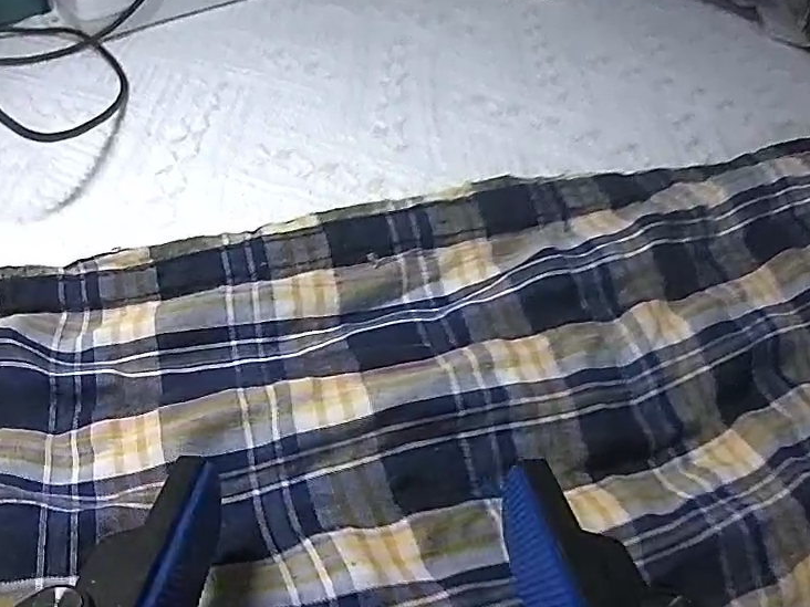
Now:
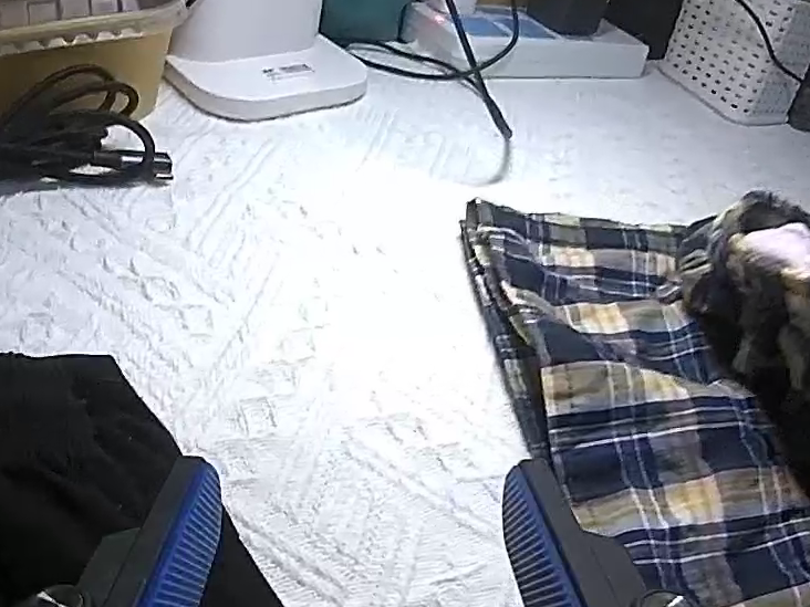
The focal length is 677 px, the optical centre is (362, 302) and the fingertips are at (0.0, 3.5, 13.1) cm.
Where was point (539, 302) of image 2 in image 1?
[16, 449]
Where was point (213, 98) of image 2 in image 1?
out of view
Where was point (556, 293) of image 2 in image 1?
[74, 407]
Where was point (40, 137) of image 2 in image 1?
out of view
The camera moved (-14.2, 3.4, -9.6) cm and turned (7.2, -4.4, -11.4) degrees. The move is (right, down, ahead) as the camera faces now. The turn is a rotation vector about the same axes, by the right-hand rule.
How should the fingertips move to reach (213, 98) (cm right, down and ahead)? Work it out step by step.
Same point in image 1: out of view, so can't triangulate
Depth: about 30.9 cm
Right of the camera: about -7.2 cm
Down from the camera: about -9.7 cm
Offset = (right, down, depth) - fingertips = (-7.2, -9.7, 30.9) - (0.0, 3.5, 13.1) = (-7.2, -13.2, 17.8) cm
Would closing now pinch that exact spot? no
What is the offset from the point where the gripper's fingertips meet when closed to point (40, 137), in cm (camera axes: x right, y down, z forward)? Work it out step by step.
Same point in image 1: out of view, so can't triangulate
Depth: about 24.0 cm
Right of the camera: about -12.7 cm
Down from the camera: about -6.5 cm
Offset = (right, down, depth) - fingertips = (-12.7, -6.5, 24.0) - (0.0, 3.5, 13.1) = (-12.7, -10.0, 10.9) cm
Would closing now pinch that exact spot? no
